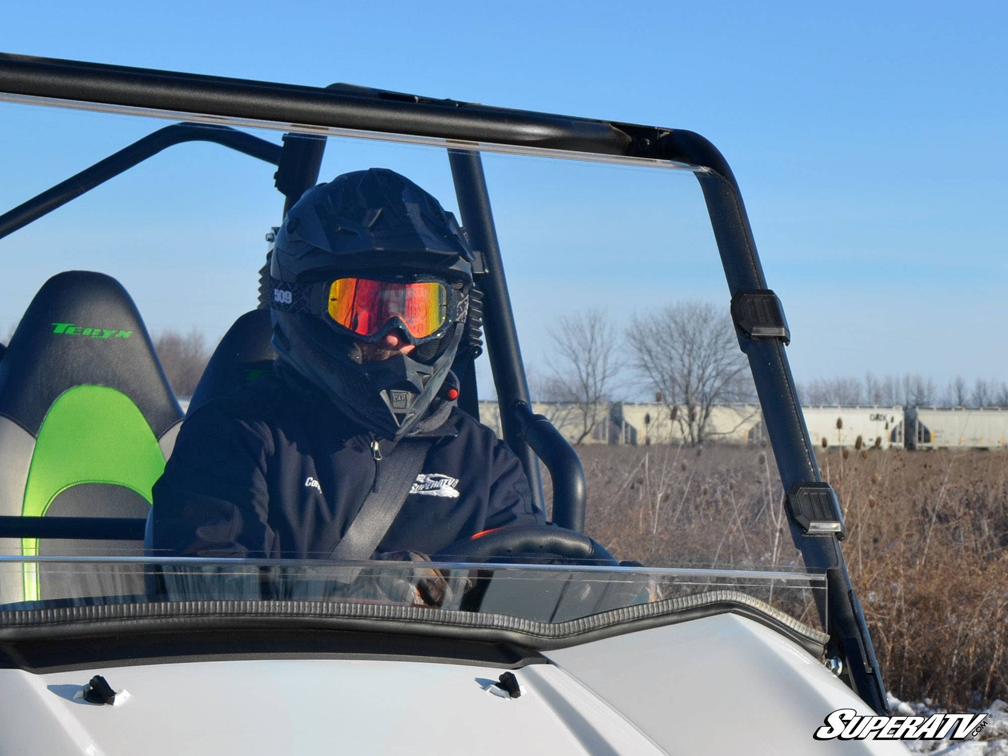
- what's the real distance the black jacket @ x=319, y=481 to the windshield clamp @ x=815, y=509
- 0.62 m
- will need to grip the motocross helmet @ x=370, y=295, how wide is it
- 0.25 m
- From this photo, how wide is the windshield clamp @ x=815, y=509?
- 0.06 m
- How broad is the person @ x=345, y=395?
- 0.49 m
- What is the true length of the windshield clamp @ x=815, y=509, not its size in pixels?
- 0.09 m
